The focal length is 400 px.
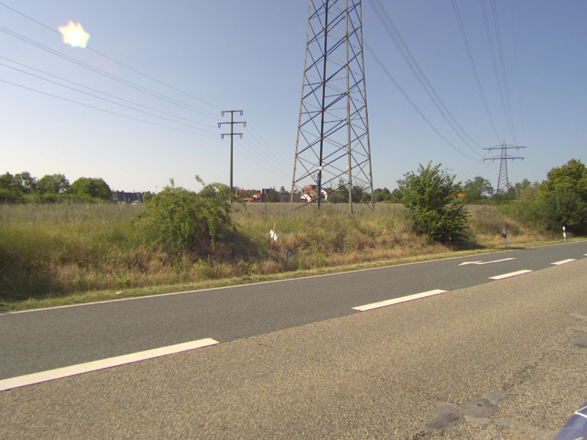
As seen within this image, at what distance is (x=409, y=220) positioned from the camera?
75.8ft

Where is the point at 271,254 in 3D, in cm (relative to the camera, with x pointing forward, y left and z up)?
(1418, 78, -118)

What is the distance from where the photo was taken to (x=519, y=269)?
43.8 ft

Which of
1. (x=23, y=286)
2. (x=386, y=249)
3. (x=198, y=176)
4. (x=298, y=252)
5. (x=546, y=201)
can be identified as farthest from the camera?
(x=546, y=201)

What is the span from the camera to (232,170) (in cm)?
6940

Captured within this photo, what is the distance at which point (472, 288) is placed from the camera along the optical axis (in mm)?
9386

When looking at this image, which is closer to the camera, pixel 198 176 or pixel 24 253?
pixel 24 253

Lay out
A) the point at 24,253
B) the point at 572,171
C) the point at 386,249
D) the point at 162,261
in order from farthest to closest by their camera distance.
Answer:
the point at 572,171 > the point at 386,249 > the point at 162,261 > the point at 24,253

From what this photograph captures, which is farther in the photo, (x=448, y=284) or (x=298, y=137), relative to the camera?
(x=298, y=137)

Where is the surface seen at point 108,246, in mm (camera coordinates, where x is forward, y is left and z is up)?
(11145, 5268, -715)

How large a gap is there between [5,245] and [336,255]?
36.0 feet

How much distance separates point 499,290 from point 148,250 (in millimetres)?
9082

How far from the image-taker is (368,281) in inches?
406

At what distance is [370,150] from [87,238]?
34.7 meters

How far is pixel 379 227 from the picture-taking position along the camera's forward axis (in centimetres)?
2109

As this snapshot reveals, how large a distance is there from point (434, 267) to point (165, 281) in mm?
8505

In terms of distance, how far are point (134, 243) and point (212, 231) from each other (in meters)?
2.86

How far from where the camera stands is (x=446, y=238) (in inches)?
905

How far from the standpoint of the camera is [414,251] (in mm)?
19678

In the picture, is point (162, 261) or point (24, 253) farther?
point (162, 261)

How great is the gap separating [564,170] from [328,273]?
49.9 metres

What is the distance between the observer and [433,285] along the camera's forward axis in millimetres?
9717

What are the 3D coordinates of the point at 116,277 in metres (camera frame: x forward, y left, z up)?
(9.93, 4.49, -1.39)
